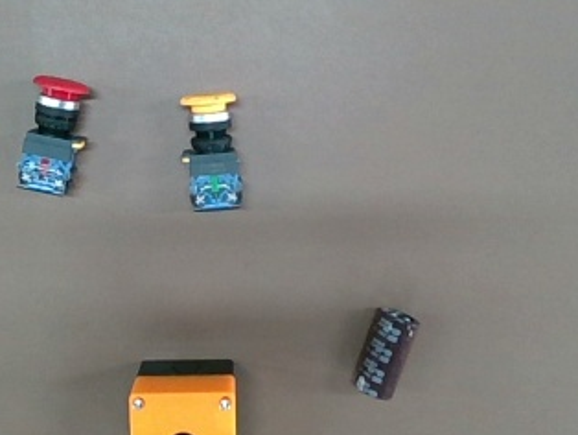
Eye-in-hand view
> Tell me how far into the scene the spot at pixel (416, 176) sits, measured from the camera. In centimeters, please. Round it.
about 53 cm
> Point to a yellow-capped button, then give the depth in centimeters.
(210, 153), 49 cm
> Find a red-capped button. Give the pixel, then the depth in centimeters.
(56, 135), 48 cm
